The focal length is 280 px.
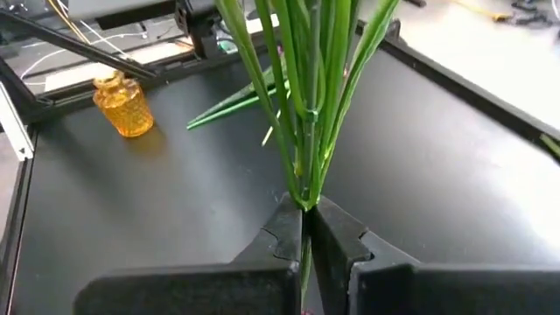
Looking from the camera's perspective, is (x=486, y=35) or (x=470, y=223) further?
(x=486, y=35)

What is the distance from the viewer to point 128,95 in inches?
18.56

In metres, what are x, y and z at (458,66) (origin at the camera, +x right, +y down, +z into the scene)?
(1.293, -0.678, 2.103)

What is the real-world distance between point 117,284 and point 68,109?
2.322ft

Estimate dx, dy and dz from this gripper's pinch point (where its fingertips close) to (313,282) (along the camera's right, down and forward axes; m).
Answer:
(0.021, 0.120, 0.205)

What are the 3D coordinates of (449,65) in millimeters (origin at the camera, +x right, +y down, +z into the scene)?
(1242, -699, 2129)

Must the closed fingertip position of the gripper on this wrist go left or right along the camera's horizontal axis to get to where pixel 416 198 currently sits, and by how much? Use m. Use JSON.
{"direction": "right", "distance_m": 0.164}

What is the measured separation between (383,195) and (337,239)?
339 mm

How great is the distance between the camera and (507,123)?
45.5 centimetres

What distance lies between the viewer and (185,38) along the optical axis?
0.647 m

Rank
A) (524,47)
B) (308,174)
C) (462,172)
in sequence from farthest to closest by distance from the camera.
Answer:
(524,47)
(462,172)
(308,174)

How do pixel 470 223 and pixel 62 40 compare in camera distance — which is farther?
pixel 62 40

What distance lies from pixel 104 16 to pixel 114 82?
512 millimetres

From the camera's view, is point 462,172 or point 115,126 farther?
point 115,126

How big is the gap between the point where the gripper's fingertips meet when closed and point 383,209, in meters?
0.291

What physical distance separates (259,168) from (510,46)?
2746 mm

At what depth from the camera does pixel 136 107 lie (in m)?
0.487

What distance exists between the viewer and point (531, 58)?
211.5 cm

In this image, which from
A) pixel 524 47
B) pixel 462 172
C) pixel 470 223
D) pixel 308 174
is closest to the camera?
pixel 308 174

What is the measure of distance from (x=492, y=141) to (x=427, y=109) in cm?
11.1

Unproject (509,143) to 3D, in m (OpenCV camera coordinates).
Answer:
(0.344, -0.021, 0.430)

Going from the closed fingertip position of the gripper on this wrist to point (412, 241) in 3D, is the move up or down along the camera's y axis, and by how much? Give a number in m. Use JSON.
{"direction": "down", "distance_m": 0.082}

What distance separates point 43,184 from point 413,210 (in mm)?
562

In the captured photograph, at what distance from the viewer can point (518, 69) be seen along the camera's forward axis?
6.661ft

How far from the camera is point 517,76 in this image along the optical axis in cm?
197.4

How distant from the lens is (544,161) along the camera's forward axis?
403mm

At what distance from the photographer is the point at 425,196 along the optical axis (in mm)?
379
